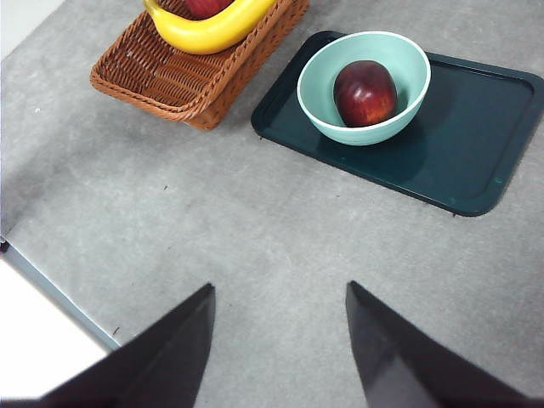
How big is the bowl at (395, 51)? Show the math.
Real size ≈ 12.1 cm
Edge pixels: (319, 130), (409, 40)
Size in the image = √((409 - 319)² + (130 - 40)²) = 127 px
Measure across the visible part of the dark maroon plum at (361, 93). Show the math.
Real size ≈ 5.6 cm
Edge pixels: (334, 100), (394, 85)
Size in the image = √((394 - 334)² + (100 - 85)²) = 62 px
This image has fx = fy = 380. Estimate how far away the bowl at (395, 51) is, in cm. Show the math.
Distance from the camera = focal length · real size / size in the image = 380 · 12.1 / 127 = 36.2 cm
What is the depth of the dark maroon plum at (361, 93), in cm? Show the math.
Distance from the camera = focal length · real size / size in the image = 380 · 5.6 / 62 = 34.3 cm
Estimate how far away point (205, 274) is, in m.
0.370
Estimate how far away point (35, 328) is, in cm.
39.4
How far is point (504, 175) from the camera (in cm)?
32.8
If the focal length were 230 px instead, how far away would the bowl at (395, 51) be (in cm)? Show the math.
Distance from the camera = focal length · real size / size in the image = 230 · 12.1 / 127 = 21.9 cm
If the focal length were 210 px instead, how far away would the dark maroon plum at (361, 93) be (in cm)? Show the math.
Distance from the camera = focal length · real size / size in the image = 210 · 5.6 / 62 = 19.0 cm
